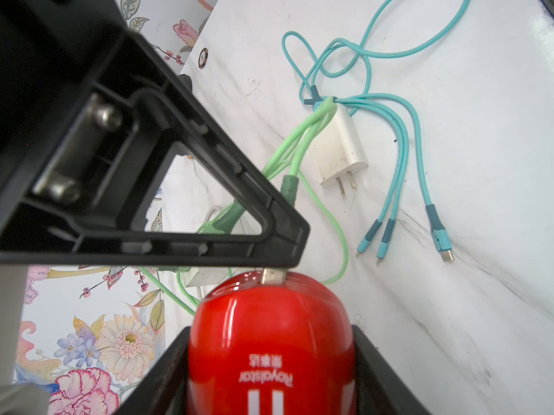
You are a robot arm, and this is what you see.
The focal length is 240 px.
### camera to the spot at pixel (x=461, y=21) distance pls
17.8 cm

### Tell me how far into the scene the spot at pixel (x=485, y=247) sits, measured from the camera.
16.0 cm

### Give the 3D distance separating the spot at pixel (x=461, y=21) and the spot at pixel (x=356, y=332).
22.0 cm

